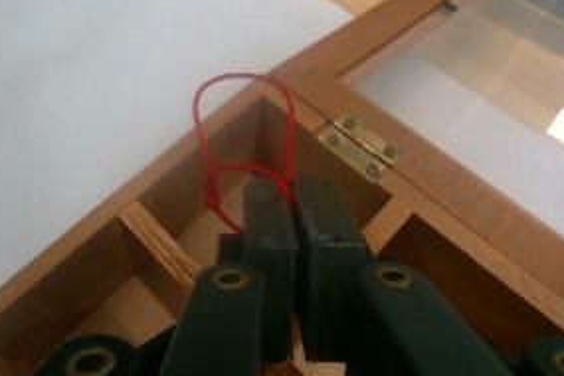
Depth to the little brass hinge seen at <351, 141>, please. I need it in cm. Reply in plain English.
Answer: The estimated depth of the little brass hinge seen at <351, 141> from the camera is 14.0cm.
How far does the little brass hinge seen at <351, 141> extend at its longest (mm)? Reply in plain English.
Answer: The longest visible dimension of the little brass hinge seen at <351, 141> is 24mm.
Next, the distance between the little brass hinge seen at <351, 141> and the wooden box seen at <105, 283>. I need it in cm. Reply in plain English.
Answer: The little brass hinge seen at <351, 141> and the wooden box seen at <105, 283> are 10.0cm apart.
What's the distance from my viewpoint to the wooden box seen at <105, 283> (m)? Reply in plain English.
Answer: Along the camera's viewing axis, the wooden box seen at <105, 283> is 0.156m out.
